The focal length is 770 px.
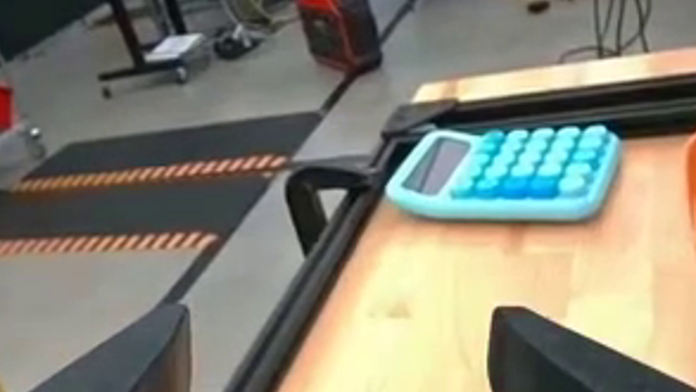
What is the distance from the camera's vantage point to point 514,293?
486mm

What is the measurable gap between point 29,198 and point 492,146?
118.18 inches

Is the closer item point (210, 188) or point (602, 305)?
point (602, 305)

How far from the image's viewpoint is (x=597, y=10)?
10.650ft

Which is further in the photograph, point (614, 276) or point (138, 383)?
point (614, 276)

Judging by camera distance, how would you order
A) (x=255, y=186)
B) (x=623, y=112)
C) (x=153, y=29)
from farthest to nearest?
(x=153, y=29)
(x=255, y=186)
(x=623, y=112)

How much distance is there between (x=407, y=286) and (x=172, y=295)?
1792mm

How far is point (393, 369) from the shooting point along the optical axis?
1.475 ft

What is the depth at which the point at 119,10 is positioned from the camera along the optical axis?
13.964ft

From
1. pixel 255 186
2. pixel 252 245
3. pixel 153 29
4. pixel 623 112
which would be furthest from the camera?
pixel 153 29

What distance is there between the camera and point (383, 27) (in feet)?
12.949

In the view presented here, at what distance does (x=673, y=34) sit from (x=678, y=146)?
2.585 m

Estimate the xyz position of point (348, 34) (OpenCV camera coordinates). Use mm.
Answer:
(-8, -727, 3493)

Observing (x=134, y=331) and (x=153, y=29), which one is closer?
(x=134, y=331)

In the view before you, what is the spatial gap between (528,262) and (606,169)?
0.095 meters

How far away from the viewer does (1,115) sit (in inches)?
140.28

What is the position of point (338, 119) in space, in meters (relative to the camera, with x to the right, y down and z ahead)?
(-0.044, -0.299, 3.050)

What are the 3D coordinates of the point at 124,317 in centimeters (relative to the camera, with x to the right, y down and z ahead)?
(-64.7, 35.0, 217.4)

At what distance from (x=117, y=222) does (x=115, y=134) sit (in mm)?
991

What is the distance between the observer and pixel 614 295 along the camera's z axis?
0.461 m

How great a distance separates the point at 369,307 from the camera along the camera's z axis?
0.511 m

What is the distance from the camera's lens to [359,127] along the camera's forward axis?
2.945m

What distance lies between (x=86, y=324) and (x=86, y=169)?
50.43 inches
